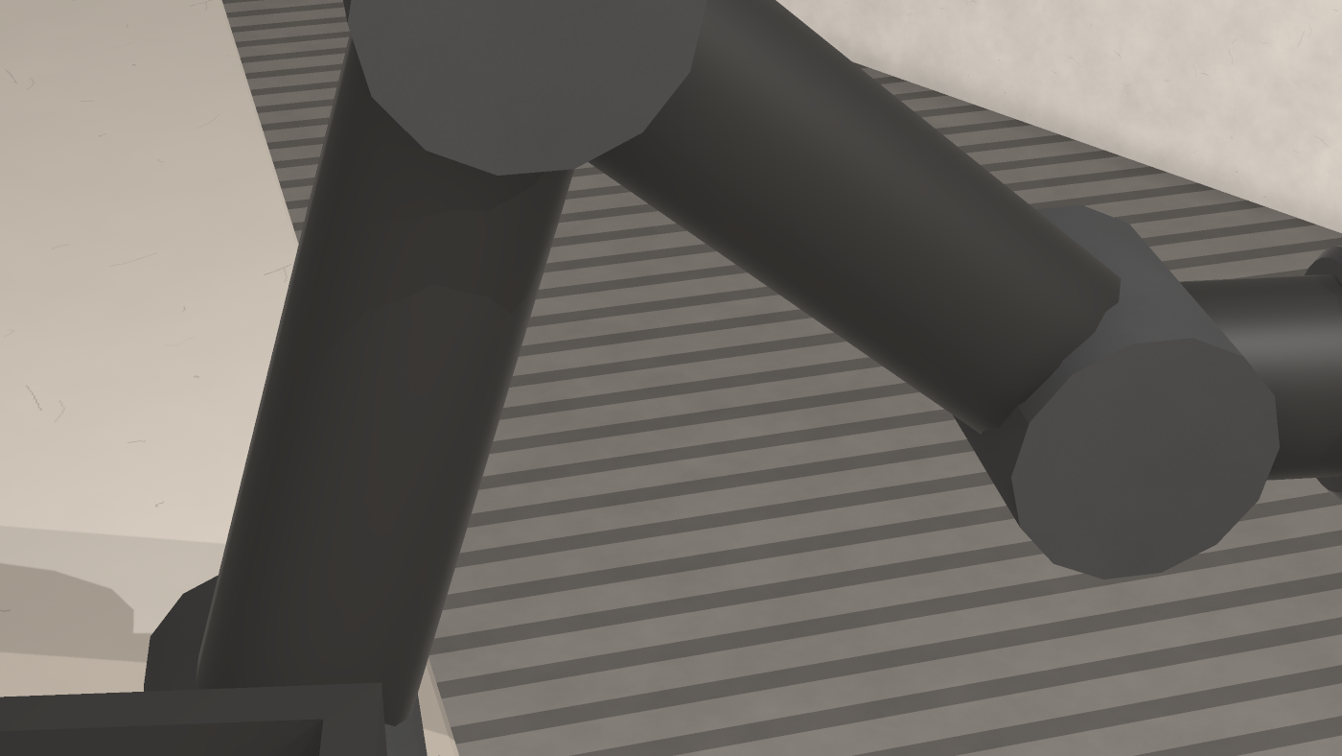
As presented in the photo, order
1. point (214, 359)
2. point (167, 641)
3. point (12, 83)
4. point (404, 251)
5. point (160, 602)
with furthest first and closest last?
point (12, 83) → point (214, 359) → point (160, 602) → point (167, 641) → point (404, 251)

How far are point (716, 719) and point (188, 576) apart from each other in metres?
0.930

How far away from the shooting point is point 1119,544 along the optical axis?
0.609m

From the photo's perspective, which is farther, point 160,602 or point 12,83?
point 12,83

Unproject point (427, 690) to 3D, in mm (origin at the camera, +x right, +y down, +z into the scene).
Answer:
(-87, 111, 778)

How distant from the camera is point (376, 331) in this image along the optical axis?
20.24 inches

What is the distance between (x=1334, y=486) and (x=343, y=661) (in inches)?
11.44

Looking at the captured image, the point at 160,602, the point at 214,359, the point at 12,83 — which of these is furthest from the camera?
the point at 12,83

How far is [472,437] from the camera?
0.539 metres

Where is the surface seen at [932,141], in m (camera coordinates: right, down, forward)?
(0.066, -0.060, 0.556)

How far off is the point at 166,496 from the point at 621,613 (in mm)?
981

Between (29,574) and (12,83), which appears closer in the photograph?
(29,574)

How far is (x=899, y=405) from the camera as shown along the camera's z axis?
2145 millimetres

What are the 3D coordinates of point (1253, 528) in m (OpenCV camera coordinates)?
(0.521, 0.134, 1.961)

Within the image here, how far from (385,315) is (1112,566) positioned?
22.5 centimetres

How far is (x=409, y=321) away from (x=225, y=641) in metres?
0.111

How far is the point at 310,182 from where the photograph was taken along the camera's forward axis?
2586mm

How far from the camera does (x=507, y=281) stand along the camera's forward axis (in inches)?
20.38

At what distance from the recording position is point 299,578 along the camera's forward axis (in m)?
0.545

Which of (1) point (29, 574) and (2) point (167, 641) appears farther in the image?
(1) point (29, 574)

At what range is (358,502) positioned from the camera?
1.752 feet

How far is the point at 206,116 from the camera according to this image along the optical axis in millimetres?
1225

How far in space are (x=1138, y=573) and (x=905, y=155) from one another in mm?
150
